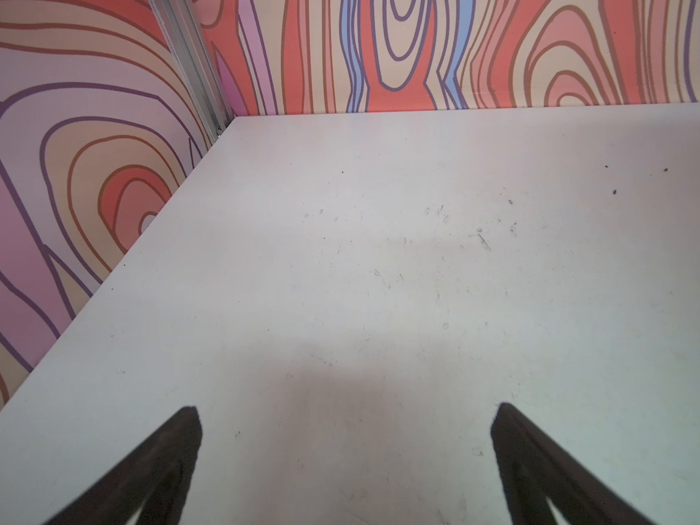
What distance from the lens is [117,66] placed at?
30.2 cm

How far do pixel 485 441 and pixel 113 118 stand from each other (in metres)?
0.421

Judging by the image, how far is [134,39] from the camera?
319mm

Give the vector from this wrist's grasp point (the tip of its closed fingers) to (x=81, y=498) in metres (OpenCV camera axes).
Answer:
(-0.052, -0.004, -0.035)

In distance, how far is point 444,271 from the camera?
217mm

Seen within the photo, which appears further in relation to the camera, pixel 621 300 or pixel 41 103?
pixel 41 103

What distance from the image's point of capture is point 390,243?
239 mm

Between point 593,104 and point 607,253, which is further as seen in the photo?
point 593,104

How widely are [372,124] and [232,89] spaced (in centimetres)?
22.7

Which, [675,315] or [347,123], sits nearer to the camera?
[675,315]

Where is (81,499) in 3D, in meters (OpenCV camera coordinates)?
(-0.056, 0.046, 0.060)

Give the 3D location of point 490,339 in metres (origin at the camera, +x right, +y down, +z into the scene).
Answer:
(0.085, 0.044, 0.183)

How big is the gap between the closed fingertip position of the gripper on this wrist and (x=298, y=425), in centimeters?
8.0

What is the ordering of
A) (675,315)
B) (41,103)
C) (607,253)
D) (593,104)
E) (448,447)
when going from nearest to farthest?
(448,447)
(675,315)
(607,253)
(41,103)
(593,104)

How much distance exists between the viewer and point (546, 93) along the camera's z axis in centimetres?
37.1

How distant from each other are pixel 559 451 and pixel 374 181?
0.249 meters

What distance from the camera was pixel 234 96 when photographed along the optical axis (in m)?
0.435

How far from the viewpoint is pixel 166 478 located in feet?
0.259

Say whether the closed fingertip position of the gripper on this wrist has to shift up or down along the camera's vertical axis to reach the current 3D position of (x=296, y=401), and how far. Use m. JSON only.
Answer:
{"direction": "down", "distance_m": 0.026}

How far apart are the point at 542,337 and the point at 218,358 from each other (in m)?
0.203

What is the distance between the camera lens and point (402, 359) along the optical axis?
0.589 feet

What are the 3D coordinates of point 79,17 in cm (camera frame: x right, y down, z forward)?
(-25.5, -21.6, 26.5)

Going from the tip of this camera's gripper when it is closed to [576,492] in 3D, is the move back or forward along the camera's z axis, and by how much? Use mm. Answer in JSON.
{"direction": "back", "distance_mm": 30}

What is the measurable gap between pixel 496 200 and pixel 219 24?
0.398 m

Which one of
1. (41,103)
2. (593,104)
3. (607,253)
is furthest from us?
(593,104)

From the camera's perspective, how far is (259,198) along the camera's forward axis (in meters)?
0.294

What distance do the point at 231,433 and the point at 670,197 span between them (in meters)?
0.357
